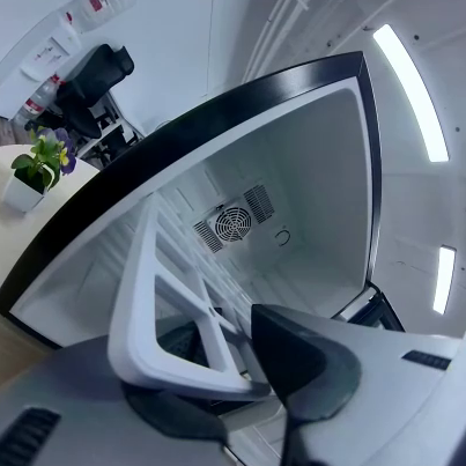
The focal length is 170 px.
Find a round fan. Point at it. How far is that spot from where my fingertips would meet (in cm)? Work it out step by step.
Where the fingertips would meet: at (246, 304), depth ≈ 11.0 cm
Round fan: at (233, 223), depth ≈ 36.6 cm
Ahead = object depth - fingertip depth = 36.6 - 11.0 = 25.6 cm
Right of the fingertips ≈ -1.2 cm
Down from the fingertips ≈ -5.4 cm
Straight-line distance = sqrt(ahead^2 + right^2 + down^2) = sqrt(25.6^2 + (-1.2)^2 + (-5.4)^2) = 26.2 cm
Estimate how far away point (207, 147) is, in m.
0.106
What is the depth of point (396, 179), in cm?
232.5
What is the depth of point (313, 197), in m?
0.294
